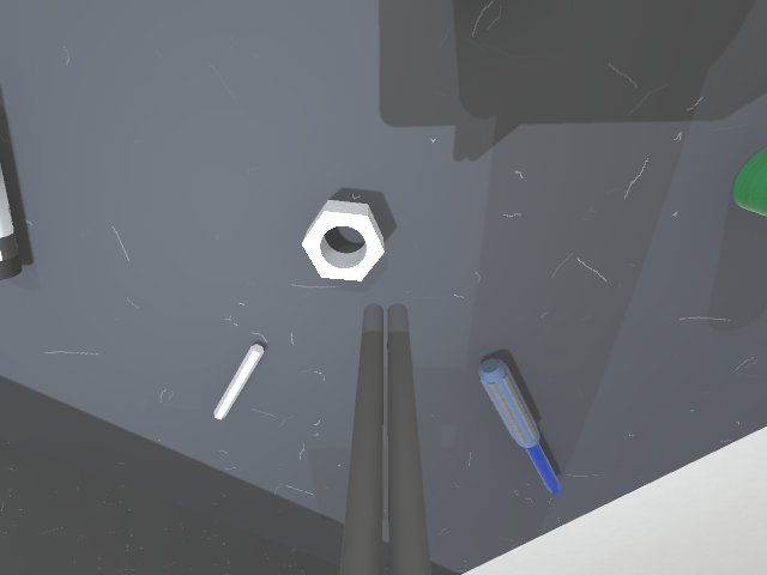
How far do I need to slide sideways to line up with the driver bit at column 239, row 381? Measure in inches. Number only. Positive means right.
-3.4
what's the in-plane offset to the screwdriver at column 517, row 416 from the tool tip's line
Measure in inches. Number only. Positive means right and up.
[+3.2, -4.9]
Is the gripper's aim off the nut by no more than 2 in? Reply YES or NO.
YES
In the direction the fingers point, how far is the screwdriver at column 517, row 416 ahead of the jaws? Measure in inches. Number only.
3.0
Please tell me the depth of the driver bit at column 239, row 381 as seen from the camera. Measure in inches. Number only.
8.4
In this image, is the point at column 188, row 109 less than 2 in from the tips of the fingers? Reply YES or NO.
NO
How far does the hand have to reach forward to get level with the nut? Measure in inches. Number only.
3.2
